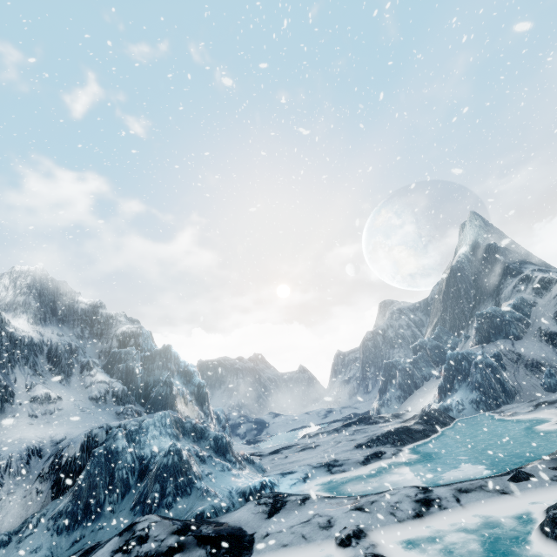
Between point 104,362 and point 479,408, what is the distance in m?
41.2

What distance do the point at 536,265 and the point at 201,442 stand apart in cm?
5405

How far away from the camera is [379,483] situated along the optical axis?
13.3m

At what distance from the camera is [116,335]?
37.6 metres

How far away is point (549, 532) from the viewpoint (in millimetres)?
6273

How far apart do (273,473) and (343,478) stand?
16.3 feet

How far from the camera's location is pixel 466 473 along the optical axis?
12281mm

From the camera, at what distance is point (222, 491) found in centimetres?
1380

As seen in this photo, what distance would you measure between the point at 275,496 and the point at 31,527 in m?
11.1

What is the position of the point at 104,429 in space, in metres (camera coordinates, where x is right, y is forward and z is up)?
(-10.34, 16.50, -8.95)

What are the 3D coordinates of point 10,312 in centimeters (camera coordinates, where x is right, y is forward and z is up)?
(-3142, 3259, -402)

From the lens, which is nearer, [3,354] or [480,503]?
[480,503]

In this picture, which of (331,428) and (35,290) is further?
(35,290)

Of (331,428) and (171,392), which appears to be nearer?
(171,392)

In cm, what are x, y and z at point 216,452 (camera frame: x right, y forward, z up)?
(-403, 1805, -1125)

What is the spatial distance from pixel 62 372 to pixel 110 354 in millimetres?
6371

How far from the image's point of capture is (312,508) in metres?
10.3

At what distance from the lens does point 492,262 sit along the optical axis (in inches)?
1964

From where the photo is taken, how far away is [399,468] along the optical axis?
1479 cm

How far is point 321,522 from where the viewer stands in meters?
9.14

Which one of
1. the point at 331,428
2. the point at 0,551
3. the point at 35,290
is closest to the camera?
the point at 0,551

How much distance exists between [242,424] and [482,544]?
206 ft

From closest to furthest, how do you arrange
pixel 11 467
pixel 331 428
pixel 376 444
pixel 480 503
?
pixel 480 503
pixel 11 467
pixel 376 444
pixel 331 428
